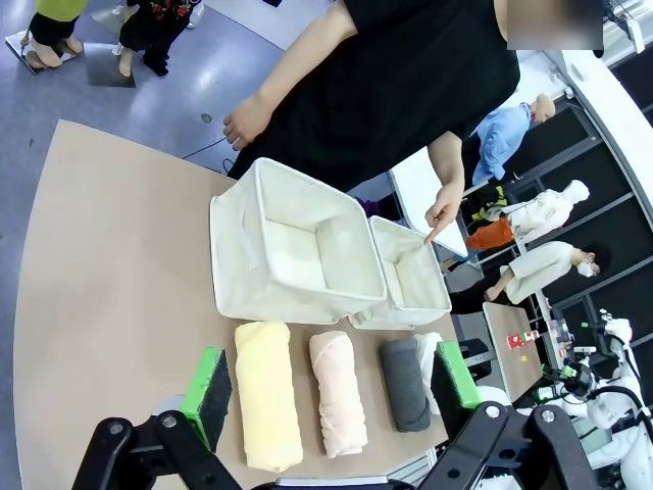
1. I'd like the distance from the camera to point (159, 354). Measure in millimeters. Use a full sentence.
Relative to the camera, point (159, 354) sits at a depth of 441 mm.
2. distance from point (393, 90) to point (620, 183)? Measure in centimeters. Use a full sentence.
Point (393, 90) and point (620, 183) sit about 454.1 cm from each other.
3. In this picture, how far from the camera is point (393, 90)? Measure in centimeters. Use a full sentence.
The range from the camera to point (393, 90) is 65.1 cm.
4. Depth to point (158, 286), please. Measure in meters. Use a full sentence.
The range from the camera to point (158, 286) is 0.483 m.
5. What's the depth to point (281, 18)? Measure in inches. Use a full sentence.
From where the picture was taken, point (281, 18) is about 107.3 in away.
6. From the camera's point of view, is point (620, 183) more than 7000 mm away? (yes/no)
No
